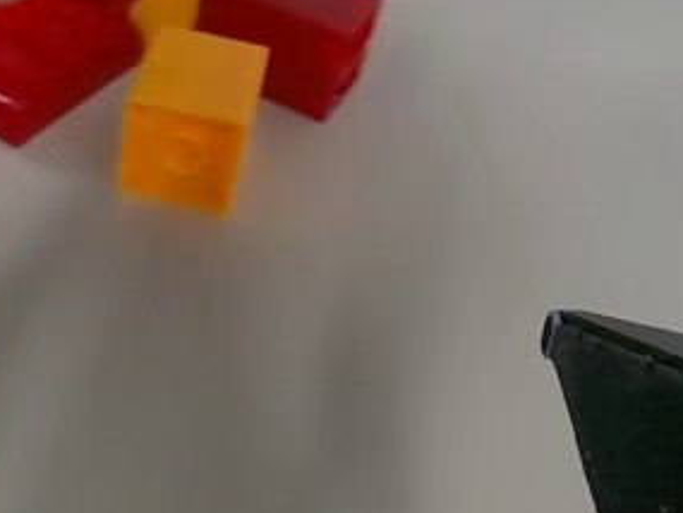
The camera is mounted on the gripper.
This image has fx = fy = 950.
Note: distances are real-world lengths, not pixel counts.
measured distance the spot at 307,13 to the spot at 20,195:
9.7cm
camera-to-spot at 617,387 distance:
9.5cm
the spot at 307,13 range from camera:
27.1cm
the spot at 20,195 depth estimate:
23.0cm
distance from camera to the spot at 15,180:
23.3cm
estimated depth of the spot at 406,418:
20.6cm
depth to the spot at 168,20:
27.9cm
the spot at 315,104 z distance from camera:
28.3cm
